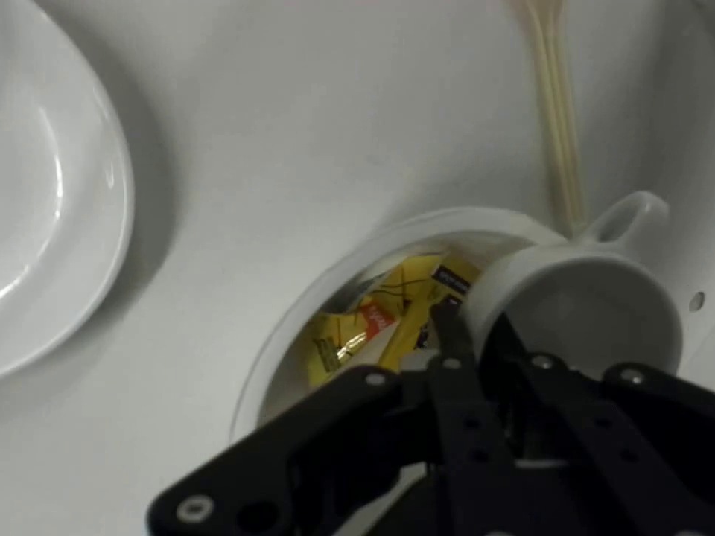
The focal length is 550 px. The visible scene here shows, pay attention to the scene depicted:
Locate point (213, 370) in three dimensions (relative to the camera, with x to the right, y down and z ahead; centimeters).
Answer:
(-5.5, 4.0, 21.2)

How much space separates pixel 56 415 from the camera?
0.193 meters

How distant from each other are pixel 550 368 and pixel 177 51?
0.143 m

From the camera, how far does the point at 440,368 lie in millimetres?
125

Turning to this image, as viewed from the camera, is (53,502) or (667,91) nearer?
(53,502)

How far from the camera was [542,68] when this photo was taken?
0.742 ft

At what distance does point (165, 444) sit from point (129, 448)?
0.013m

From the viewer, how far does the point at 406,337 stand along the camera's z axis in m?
0.214

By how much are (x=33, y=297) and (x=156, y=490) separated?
9.5cm

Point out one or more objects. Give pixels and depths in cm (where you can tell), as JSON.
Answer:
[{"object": "wooden stirrer", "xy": [557, 120], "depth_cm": 23.8}, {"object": "white mug", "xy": [590, 309], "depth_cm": 17.9}, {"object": "white bowl", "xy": [296, 313]}]

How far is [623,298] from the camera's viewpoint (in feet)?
0.570

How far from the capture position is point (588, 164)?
254 mm

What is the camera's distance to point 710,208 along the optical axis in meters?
0.299

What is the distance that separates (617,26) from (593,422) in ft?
0.664

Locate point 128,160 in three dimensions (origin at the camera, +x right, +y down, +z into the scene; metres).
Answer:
(-0.068, -0.032, 0.165)

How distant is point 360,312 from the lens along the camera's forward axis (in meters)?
0.209

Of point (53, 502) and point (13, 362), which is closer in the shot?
point (13, 362)

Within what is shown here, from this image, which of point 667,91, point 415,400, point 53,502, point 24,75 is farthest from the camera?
point 667,91
